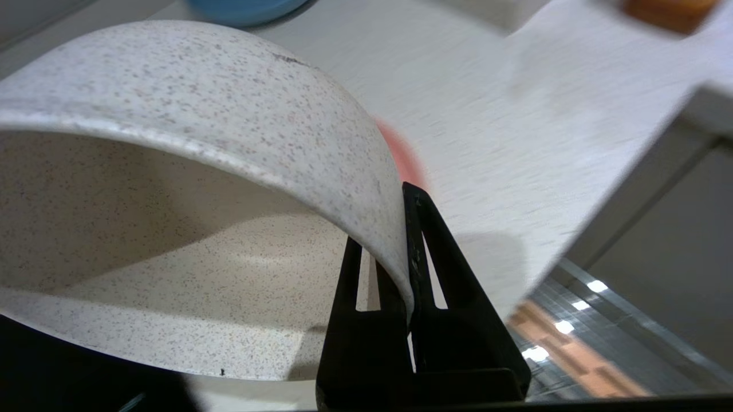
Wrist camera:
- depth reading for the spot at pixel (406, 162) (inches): 12.1
